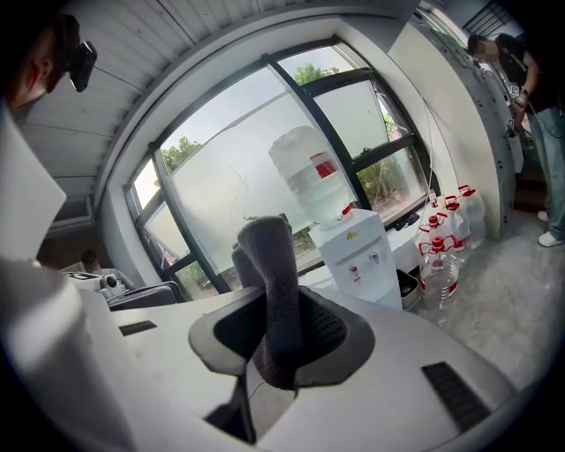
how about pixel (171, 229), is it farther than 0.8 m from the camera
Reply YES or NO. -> YES
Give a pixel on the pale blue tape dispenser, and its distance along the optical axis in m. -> This image doesn't seem to have a pale blue tape dispenser in it.
